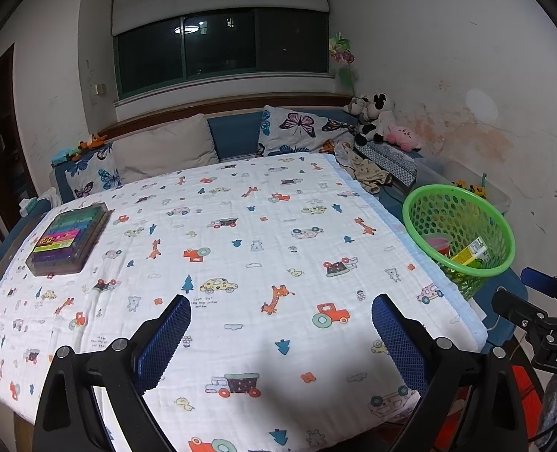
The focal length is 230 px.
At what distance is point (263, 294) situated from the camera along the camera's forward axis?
0.934 ft

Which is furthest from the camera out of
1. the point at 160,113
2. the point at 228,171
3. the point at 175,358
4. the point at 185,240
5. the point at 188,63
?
the point at 188,63

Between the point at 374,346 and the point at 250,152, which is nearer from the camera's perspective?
the point at 374,346

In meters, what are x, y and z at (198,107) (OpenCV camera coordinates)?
(-0.563, -0.836, 1.397)

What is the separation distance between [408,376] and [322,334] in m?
0.185

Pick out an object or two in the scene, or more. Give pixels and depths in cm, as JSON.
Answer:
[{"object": "tabletop", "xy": [242, 240], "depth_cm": 37.3}]

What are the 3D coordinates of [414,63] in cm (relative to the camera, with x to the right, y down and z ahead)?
(80.1, -97.2, 92.3)

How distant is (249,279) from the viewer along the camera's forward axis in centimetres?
30.6

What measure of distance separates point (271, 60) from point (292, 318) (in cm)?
223.4

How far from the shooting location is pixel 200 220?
0.424 meters

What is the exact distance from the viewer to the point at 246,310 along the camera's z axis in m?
0.265

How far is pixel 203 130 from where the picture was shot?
117.0cm

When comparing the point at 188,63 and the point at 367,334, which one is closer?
the point at 367,334

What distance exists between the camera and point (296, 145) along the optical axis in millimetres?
1258

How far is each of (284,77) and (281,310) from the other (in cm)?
208.4

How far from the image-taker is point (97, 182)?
1051 mm

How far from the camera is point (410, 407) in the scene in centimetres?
14.9

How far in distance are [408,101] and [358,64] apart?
2.125 feet
